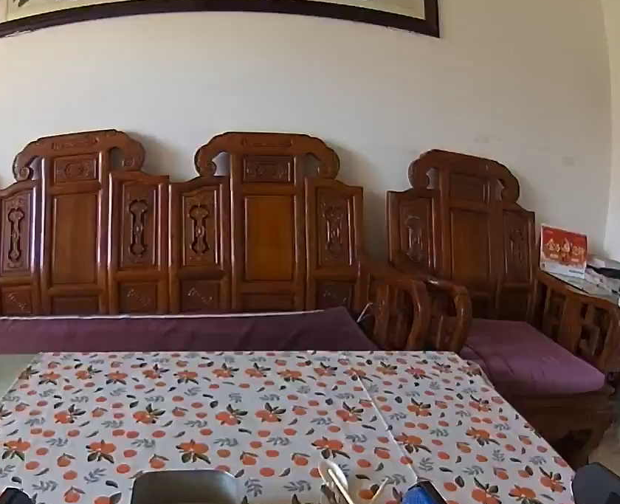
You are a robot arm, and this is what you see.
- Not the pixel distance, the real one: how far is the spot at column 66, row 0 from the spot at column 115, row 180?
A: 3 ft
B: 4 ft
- A: 3 ft
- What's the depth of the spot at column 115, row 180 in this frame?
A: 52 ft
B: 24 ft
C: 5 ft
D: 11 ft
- C: 5 ft
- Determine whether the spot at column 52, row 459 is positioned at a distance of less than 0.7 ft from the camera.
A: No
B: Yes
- A: No
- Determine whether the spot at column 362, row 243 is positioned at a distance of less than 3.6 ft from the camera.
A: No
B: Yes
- A: No
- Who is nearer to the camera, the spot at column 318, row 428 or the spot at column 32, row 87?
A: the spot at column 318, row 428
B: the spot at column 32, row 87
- A: the spot at column 318, row 428
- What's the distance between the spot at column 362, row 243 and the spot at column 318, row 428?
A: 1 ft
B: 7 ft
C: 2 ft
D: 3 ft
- D: 3 ft
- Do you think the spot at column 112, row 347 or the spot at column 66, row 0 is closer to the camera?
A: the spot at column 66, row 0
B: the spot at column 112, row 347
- B: the spot at column 112, row 347
